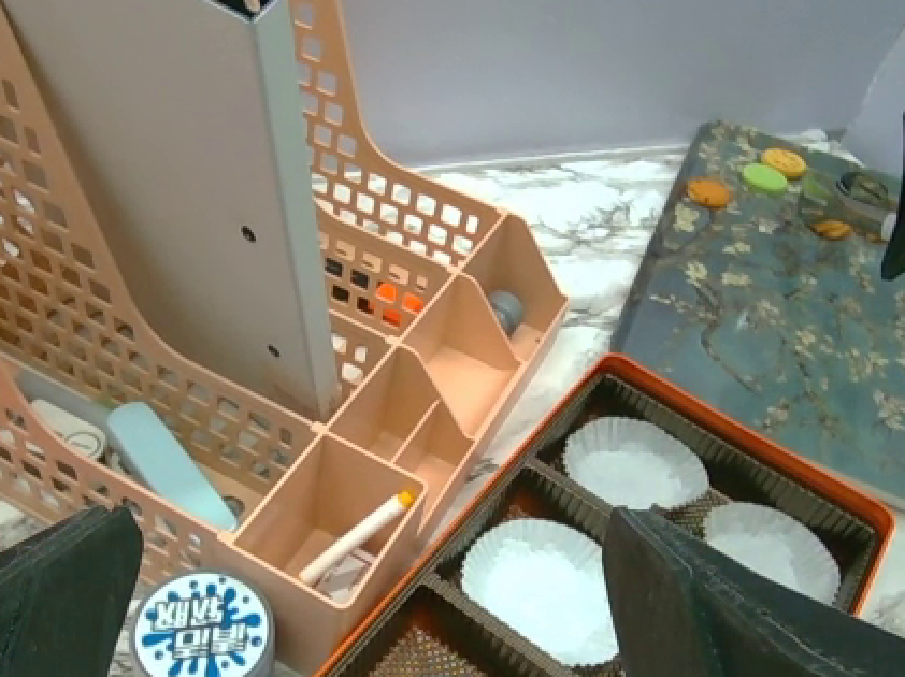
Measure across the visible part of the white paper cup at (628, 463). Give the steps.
Physical size: about 9.0 cm
Edges: (564, 463), (701, 463)
Apparent size = 701 - 564 = 137 px
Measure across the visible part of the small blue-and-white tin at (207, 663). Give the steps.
Physical size: about 5.9 cm
Edges: (134, 663), (271, 663)
Apparent size = 271 - 134 = 137 px
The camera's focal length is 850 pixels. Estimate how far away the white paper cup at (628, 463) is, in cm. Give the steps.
Depth = focal length * physical size / apparent size = 850 * 9.0 / 137 = 55.8 cm
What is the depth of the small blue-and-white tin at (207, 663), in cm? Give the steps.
Depth = focal length * physical size / apparent size = 850 * 5.9 / 137 = 36.6 cm
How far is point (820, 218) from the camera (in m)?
0.791
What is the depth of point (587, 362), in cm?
62.7
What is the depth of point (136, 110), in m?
0.341
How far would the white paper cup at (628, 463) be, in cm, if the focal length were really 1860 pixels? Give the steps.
Depth = focal length * physical size / apparent size = 1860 * 9.0 / 137 = 122.2 cm
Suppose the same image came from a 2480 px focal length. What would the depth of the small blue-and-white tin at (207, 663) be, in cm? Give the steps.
Depth = focal length * physical size / apparent size = 2480 * 5.9 / 137 = 106.8 cm
